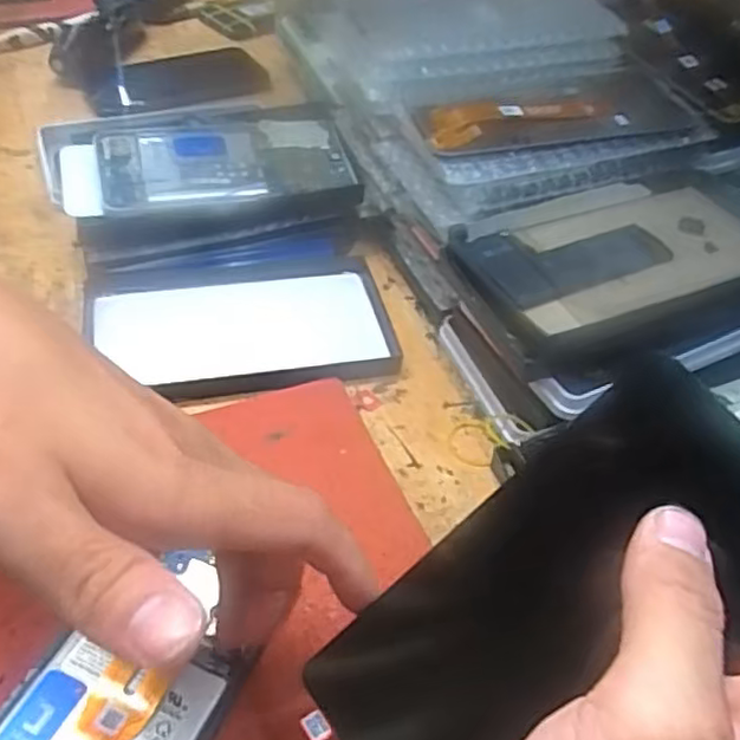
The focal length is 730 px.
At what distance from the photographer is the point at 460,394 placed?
16.50 inches

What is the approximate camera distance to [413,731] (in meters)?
0.24

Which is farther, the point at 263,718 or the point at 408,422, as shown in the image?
the point at 408,422

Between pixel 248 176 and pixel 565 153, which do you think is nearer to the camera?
pixel 565 153

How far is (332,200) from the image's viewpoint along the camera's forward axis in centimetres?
48.0

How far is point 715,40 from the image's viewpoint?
1.488 feet

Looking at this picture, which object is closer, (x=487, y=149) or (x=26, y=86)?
(x=487, y=149)

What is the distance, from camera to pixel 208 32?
0.73 m

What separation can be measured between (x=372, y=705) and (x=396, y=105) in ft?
1.07

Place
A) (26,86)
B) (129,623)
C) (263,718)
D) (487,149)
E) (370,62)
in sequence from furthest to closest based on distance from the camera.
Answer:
(26,86) > (370,62) > (487,149) > (263,718) > (129,623)

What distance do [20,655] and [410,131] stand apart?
33.8cm

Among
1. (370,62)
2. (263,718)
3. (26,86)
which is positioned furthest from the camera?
(26,86)

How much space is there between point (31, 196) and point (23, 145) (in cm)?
7.3

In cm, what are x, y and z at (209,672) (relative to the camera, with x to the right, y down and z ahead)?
(-6.2, 11.8, 28.5)

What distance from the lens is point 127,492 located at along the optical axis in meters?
0.20

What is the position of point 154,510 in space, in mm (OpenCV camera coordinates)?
(-60, 39, 203)

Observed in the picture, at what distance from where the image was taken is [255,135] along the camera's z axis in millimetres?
495

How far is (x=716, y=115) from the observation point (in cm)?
42.4

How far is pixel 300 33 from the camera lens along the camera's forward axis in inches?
25.73

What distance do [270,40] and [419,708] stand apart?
2.185 ft

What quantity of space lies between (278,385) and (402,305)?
0.11 metres

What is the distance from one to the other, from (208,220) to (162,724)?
29.4 cm

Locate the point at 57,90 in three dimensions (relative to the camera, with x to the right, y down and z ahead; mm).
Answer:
(-268, -240, 630)
